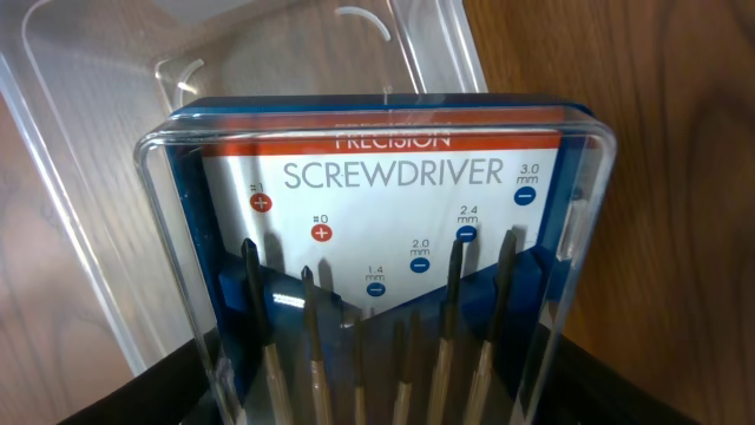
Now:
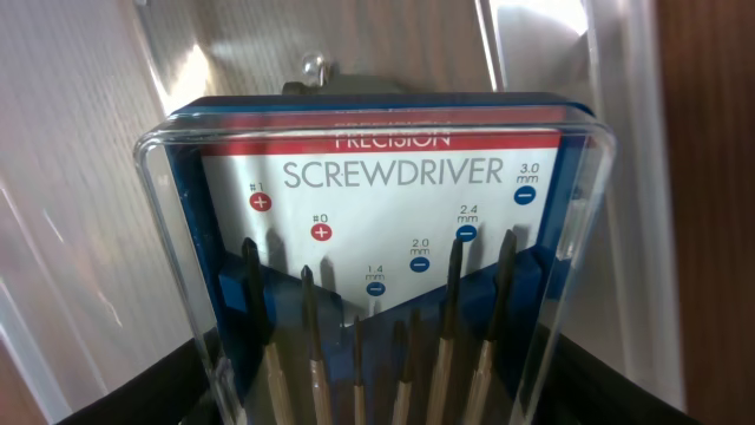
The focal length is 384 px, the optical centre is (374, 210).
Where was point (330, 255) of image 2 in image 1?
moved
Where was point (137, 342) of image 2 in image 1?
hidden
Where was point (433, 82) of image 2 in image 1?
hidden
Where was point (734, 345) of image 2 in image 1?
[636, 319]
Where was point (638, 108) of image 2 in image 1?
hidden
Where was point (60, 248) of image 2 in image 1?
[116, 298]
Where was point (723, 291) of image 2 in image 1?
[622, 280]
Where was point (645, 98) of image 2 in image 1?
hidden
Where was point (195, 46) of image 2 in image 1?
hidden
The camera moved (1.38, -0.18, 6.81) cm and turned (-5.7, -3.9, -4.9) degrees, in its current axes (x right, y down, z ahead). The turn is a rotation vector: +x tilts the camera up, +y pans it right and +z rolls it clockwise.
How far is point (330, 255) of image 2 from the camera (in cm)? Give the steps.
In image 1: it moved, so can't triangulate
Depth: about 7.4 cm
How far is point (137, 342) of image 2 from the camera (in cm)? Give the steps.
In image 1: hidden, so can't triangulate
Depth: about 23.5 cm
